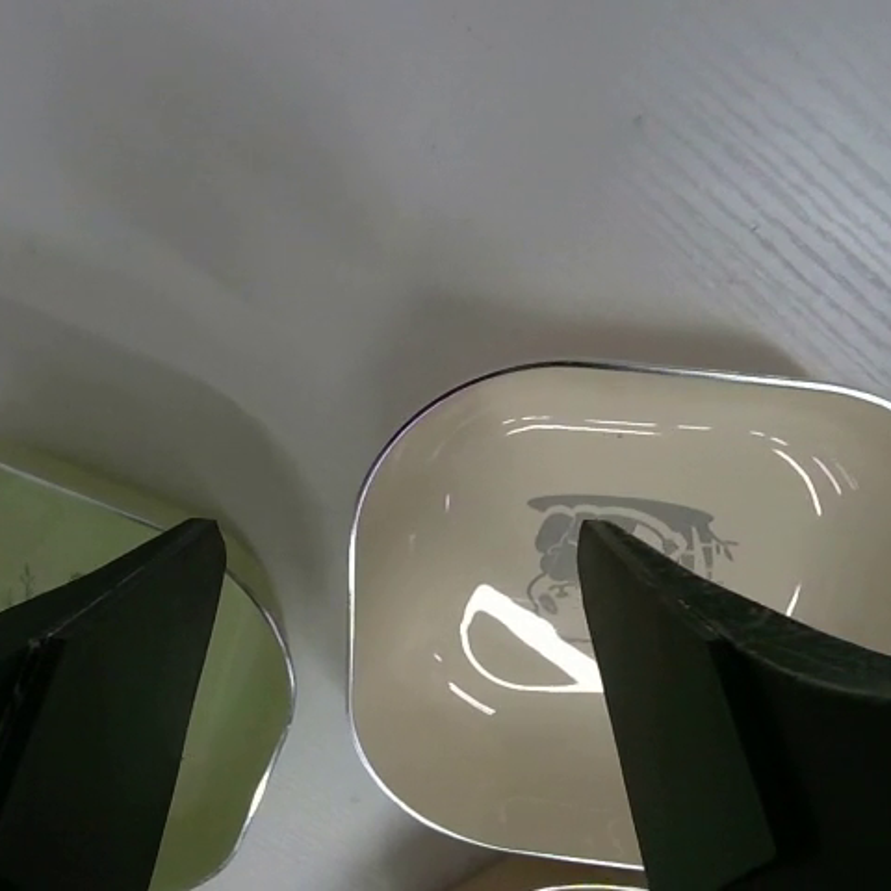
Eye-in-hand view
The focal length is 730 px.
Q1. Left or right: which way must the jaws travel to line up with the cream plate near (810, 496)?
A1. Right.

Q2. What's the depth of the cream plate near (810, 496) in this frame? Give it in centimetres.
A2. 19.2 cm.

